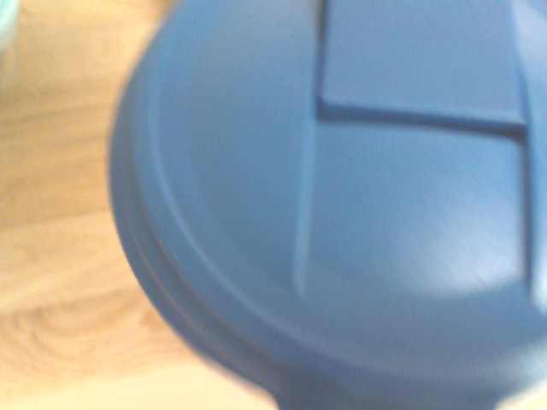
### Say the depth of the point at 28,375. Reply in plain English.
The point at 28,375 sits about 29.5 cm away.

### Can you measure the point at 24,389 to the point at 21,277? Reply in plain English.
I'd say 6.5 cm.

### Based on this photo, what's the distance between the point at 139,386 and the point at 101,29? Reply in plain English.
Close to 25.0 cm.

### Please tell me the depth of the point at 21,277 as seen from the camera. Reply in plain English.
About 31.3 cm.

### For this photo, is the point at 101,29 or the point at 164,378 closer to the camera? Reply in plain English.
It's the point at 164,378.

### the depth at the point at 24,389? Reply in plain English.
It's roughly 29.2 cm from the lens.

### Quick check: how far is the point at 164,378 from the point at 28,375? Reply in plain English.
About 7.5 cm.

